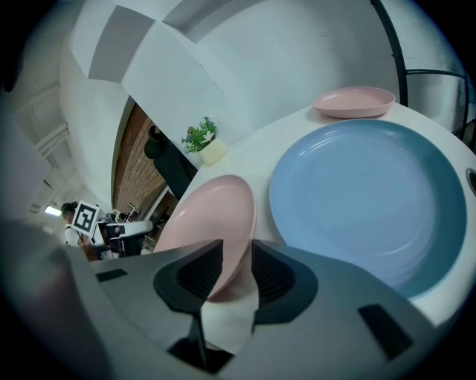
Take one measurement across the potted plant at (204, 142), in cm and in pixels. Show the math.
Real size ≈ 13.1 cm
Opposite edges: (190, 152), (216, 135)
Apparent size = √((216 - 190)² + (152 - 135)²) = 31 px
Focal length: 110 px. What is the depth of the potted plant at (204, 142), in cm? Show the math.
Distance = focal length · real size / apparent size = 110 · 13.1 / 31 = 46.5 cm
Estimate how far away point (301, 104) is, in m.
0.439
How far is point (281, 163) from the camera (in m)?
0.167
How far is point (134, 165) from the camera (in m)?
1.114
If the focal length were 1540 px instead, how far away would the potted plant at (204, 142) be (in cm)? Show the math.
Distance = focal length · real size / apparent size = 1540 · 13.1 / 31 = 650.8 cm
